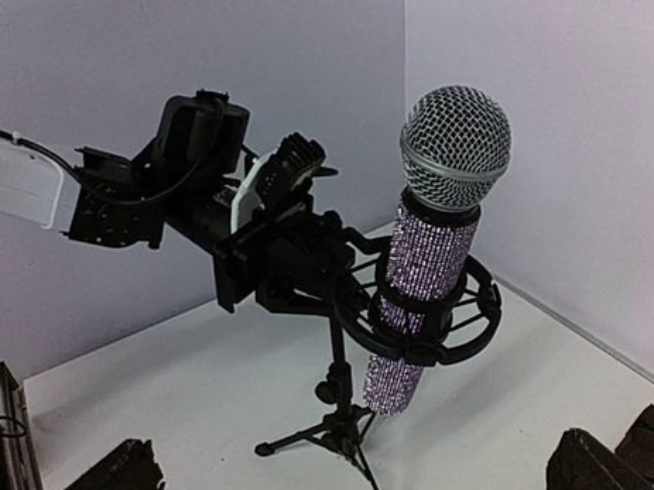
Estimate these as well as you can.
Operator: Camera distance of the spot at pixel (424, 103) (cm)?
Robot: 20.2 cm
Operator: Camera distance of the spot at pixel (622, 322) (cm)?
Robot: 58.0 cm
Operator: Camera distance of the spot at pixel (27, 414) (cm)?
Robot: 55.8 cm
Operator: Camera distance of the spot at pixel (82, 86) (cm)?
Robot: 51.3 cm
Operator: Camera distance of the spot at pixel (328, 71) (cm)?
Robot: 69.7 cm
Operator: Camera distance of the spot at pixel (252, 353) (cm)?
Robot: 64.9 cm
